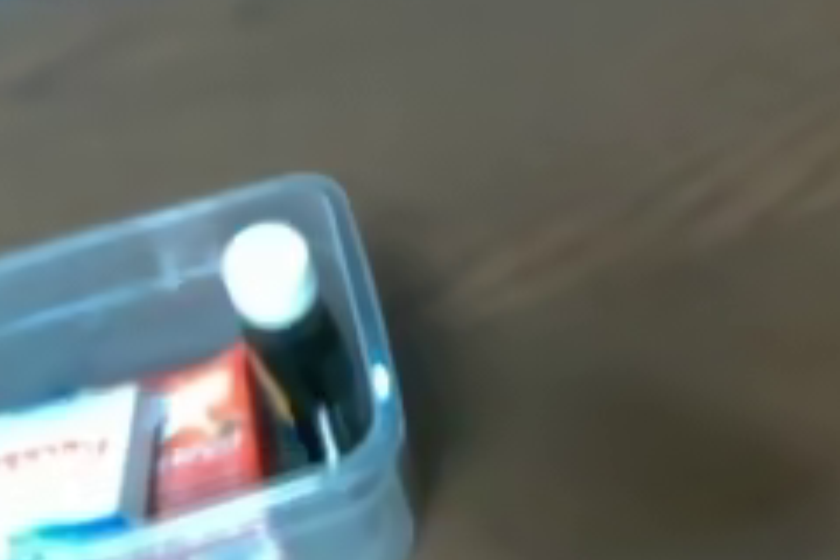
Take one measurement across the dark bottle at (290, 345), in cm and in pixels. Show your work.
Actual size ≈ 3.0 cm
Edge pixels: (256, 360), (336, 325)
Size in pixels = √((336 − 256)² + (360 − 325)²) = 87 px
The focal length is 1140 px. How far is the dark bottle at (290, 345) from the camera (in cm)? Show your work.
Depth = focal length × actual size / size in pixels = 1140 × 3.0 / 87 = 39.3 cm
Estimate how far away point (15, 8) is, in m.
0.673
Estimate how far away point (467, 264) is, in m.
0.512
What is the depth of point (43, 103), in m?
0.615
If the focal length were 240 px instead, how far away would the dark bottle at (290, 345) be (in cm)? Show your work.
Depth = focal length × actual size / size in pixels = 240 × 3.0 / 87 = 8.3 cm
